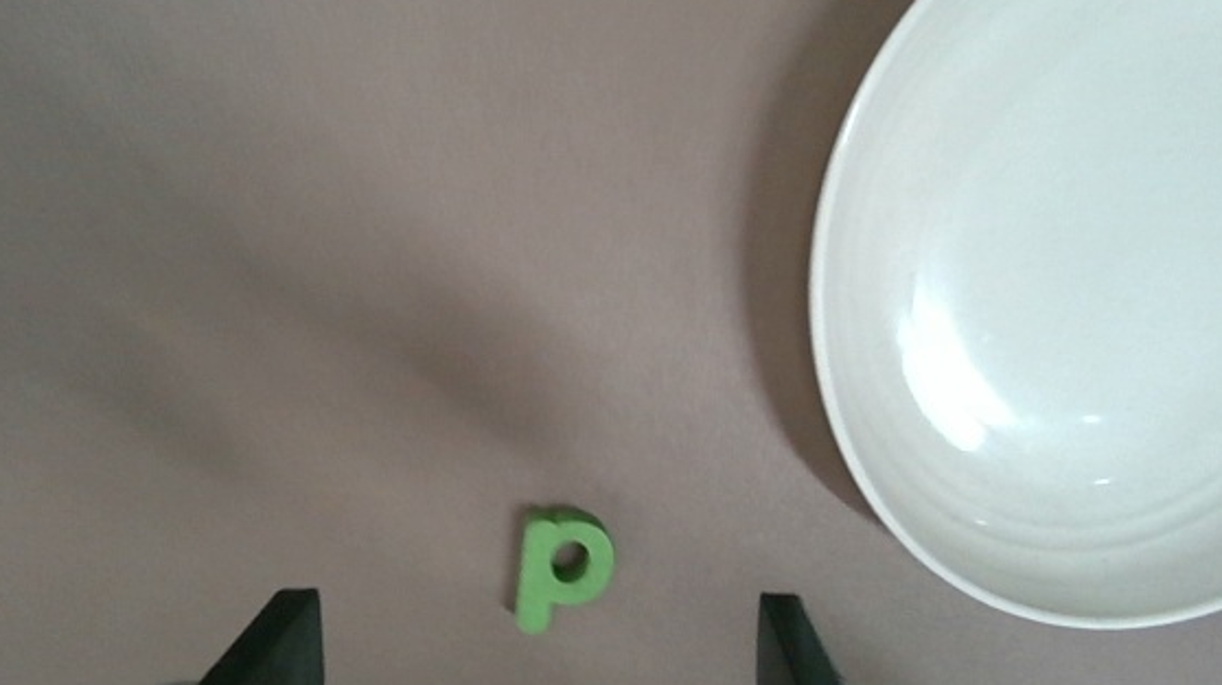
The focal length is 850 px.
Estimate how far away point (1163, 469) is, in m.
0.246
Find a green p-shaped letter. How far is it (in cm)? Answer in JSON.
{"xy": [552, 576], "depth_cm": 22.3}
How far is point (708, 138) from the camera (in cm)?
21.3
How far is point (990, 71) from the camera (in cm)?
21.7
